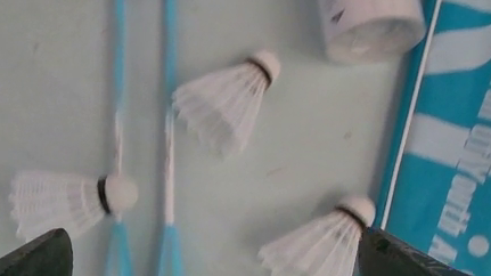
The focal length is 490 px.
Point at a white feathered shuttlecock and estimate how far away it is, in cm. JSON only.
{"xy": [62, 201], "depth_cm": 32.8}
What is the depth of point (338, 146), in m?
0.357
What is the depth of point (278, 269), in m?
0.312
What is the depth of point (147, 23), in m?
0.400
